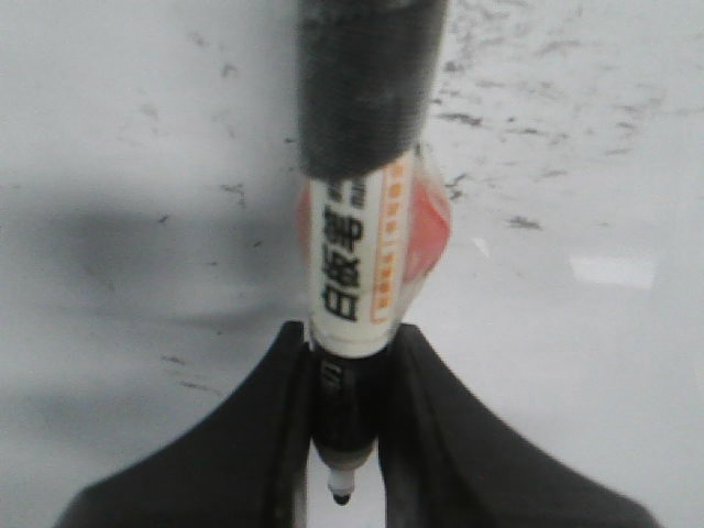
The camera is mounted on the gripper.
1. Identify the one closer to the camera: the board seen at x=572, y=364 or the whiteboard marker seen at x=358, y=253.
The whiteboard marker
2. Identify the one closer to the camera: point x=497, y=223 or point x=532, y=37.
Point x=532, y=37
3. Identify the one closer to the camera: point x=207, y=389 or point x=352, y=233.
Point x=352, y=233
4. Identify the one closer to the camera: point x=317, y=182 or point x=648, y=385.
Point x=317, y=182
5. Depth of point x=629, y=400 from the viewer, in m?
0.164 metres
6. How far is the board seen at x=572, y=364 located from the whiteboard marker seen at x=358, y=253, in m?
0.101 metres
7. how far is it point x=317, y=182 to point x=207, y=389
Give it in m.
0.115 metres
